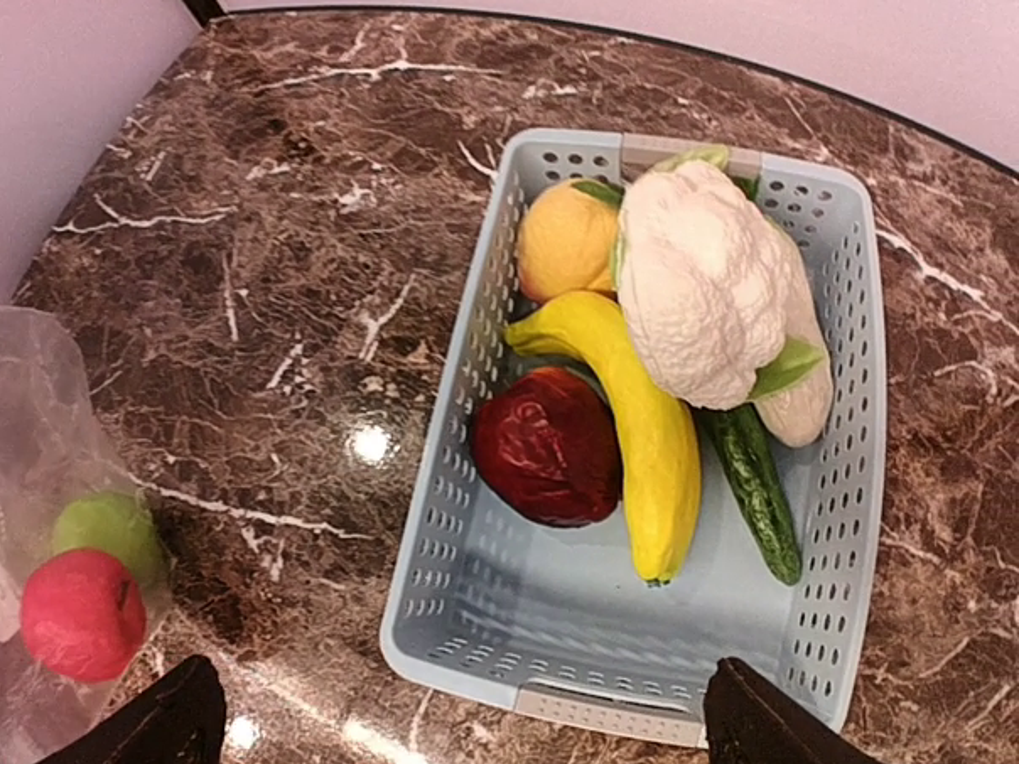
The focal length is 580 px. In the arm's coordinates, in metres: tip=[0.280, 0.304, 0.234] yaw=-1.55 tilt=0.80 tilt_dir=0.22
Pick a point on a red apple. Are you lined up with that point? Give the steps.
Red apple: at (83, 611)
Spot straight below the gripper: (548, 628)
Gap right in the picture ≈ -0.225 m
Gap up in the picture ≈ -0.003 m
Picture right, in the arm's axes = (cos(yaw), sin(yaw)) = (cos(-1.55), sin(-1.55)) = (0.021, -1.000)
Picture up, in the arm's axes = (-sin(yaw), cos(yaw)) = (1.000, 0.021)
Move = gap right × picture right + gap up × picture up = -0.225 × (0.021, -1.000) + (-0.003) × (1.000, 0.021) = (-0.008, 0.225) m
New position = tip + move = (0.280, 0.304) + (-0.008, 0.225) = (0.272, 0.529) m
Length of the move = √((-0.008)² + 0.225²) = 0.225 m
Lined up (within 0.02 m)? 0.225 ≥ 0.02, so no
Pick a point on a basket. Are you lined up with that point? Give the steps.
Basket: at (522, 616)
Spot straight below the gripper: (548, 628)
Gap right in the picture ≈ -0.014 m
Gap up in the picture ≈ 0.007 m
Picture right, in the arm's axes = (cos(yaw), sin(yaw)) = (cos(-1.55), sin(-1.55)) = (0.021, -1.000)
Picture up, in the arm's axes = (-sin(yaw), cos(yaw)) = (1.000, 0.021)
Move = gap right × picture right + gap up × picture up = -0.014 × (0.021, -1.000) + 0.007 × (1.000, 0.021) = (0.007, 0.014) m
New position = tip + move = (0.280, 0.304) + (0.007, 0.014) = (0.287, 0.318) m
Length of the move = √(0.007² + 0.014²) = 0.016 m
Lined up (within 0.02 m)? 0.016 < 0.02, so yes
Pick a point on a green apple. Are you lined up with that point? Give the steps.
Green apple: at (105, 521)
Spot straight below the gripper: (548, 628)
Gap right in the picture ≈ -0.268 m
Gap up in the picture ≈ 0.052 m
Picture right, in the arm's axes = (cos(yaw), sin(yaw)) = (cos(-1.55), sin(-1.55)) = (0.021, -1.000)
Picture up, in the arm's axes = (-sin(yaw), cos(yaw)) = (1.000, 0.021)
Move = gap right × picture right + gap up × picture up = -0.268 × (0.021, -1.000) + 0.052 × (1.000, 0.021) = (0.046, 0.269) m
New position = tip + move = (0.280, 0.304) + (0.046, 0.269) = (0.326, 0.573) m
Length of the move = √(0.046² + 0.269²) = 0.273 m
Lined up (within 0.02 m)? 0.273 ≥ 0.02, so no
